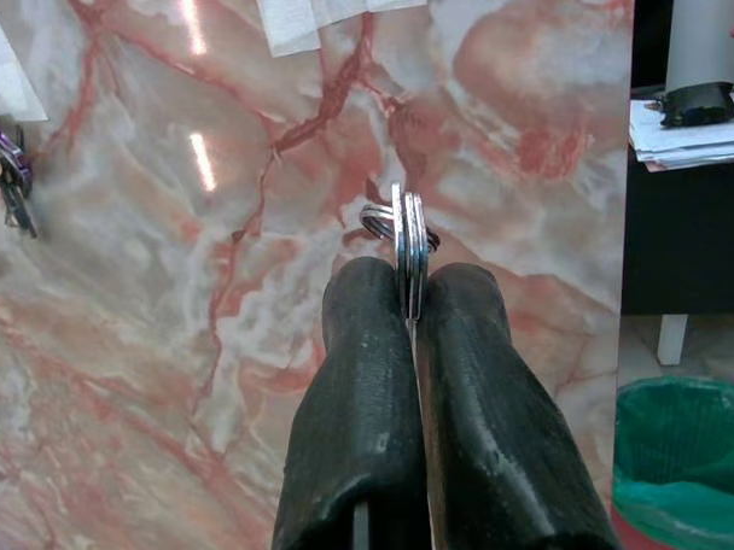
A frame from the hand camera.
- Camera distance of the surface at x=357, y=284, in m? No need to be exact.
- It's 0.09 metres away.
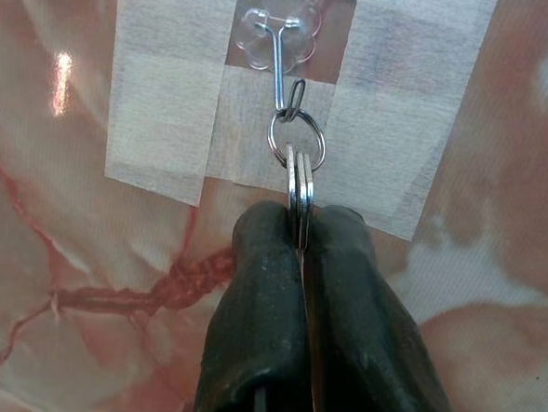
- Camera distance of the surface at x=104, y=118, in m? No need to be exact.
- It's 0.11 metres away.
